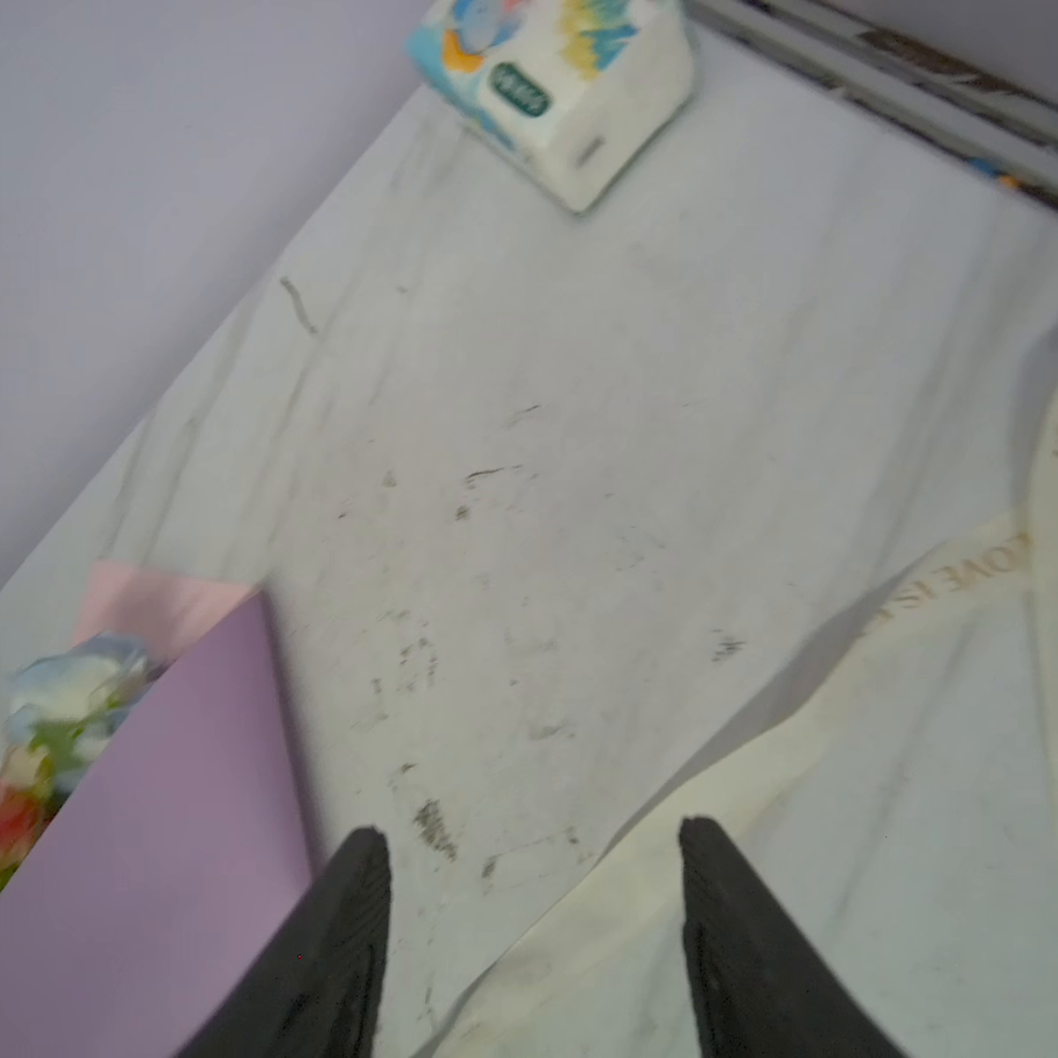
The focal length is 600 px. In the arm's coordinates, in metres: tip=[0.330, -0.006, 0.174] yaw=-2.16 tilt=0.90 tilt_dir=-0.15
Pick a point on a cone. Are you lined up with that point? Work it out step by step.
Cone: pixel (151, 871)
Going straight down, the gripper lands at: (720, 774)
Offset right in the image: about -0.247 m
Offset up in the image: about -0.040 m
Image right, in the arm's axes = (cos(yaw), sin(yaw)) = (cos(-2.16), sin(-2.16)) = (-0.556, -0.831)
Image up, in the arm's axes = (-sin(yaw), cos(yaw)) = (0.831, -0.556)
Move = offset right * image right + offset up * image up = -0.247 * (-0.556, -0.831) + (-0.040) * (0.831, -0.556) = (0.104, 0.227) m
Target = tip + move = (0.330, -0.006) + (0.104, 0.227) = (0.434, 0.221) m
Distance to move = sqrt(0.104^2 + 0.227^2) = 0.250 m
Lined up (within 0.02 m)? 0.250 >= 0.02, so no
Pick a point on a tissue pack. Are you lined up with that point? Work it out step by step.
Tissue pack: pixel (552, 82)
Going straight down, the gripper lands at: (720, 774)
Offset right in the image: about -0.032 m
Offset up in the image: about 0.282 m
Image right, in the arm's axes = (cos(yaw), sin(yaw)) = (cos(-2.16), sin(-2.16)) = (-0.556, -0.831)
Image up, in the arm's axes = (-sin(yaw), cos(yaw)) = (0.831, -0.556)
Move = offset right * image right + offset up * image up = -0.032 * (-0.556, -0.831) + 0.282 * (0.831, -0.556) = (0.252, -0.130) m
Target = tip + move = (0.330, -0.006) + (0.252, -0.130) = (0.582, -0.136) m
Distance to move = sqrt(0.252^2 + (-0.130)^2) = 0.284 m
Lined up (within 0.02 m)? 0.284 >= 0.02, so no
